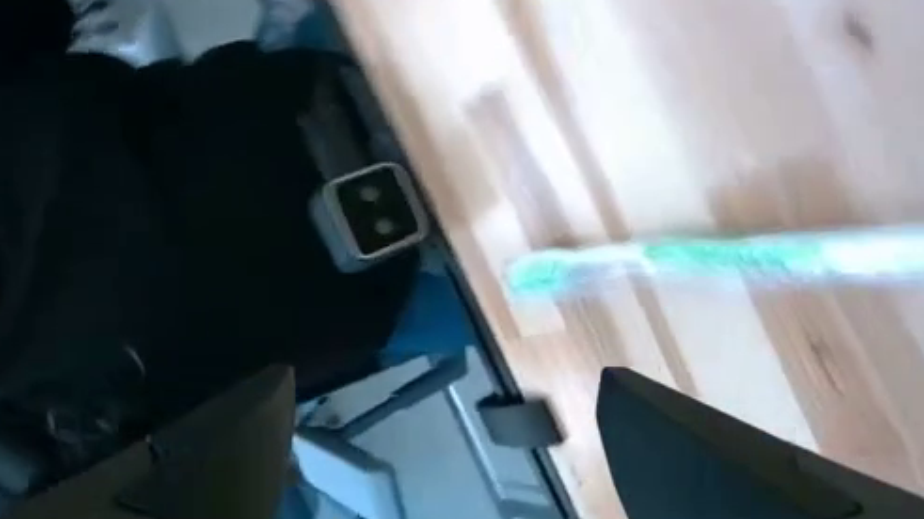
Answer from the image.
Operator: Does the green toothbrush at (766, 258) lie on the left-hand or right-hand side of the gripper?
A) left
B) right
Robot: B)
